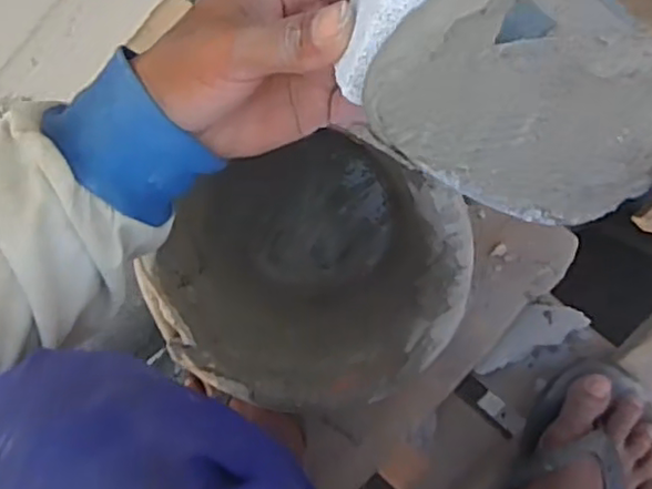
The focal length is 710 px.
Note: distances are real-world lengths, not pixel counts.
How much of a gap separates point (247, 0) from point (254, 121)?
0.195 feet

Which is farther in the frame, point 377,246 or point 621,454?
point 377,246

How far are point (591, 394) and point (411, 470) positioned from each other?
0.207m

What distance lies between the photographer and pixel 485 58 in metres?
0.258

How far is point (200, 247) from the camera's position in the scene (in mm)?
611

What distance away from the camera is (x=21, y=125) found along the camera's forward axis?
33.1cm

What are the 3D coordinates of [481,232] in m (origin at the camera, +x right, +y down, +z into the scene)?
(0.139, -0.011, 0.634)

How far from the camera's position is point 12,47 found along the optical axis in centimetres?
55.0

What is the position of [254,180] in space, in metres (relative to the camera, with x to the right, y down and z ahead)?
(-0.069, -0.062, 0.681)

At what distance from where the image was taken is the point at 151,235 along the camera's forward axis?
360mm

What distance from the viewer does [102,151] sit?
33.3 cm

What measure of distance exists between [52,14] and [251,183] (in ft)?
0.752

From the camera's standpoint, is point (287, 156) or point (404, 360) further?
point (287, 156)

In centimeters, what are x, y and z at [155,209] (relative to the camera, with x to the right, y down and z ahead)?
(-8.5, -1.8, 35.2)

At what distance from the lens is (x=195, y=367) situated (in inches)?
21.60

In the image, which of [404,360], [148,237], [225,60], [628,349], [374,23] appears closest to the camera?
[374,23]

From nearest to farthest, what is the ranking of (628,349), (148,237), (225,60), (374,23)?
(374,23) → (225,60) → (148,237) → (628,349)

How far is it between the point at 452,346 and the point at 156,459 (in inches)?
16.53

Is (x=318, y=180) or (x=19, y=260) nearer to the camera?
(x=19, y=260)

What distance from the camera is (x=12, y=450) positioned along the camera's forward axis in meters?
0.254

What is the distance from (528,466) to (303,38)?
45.5 cm

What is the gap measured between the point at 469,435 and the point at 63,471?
52.8cm

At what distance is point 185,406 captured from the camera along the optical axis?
0.313 metres
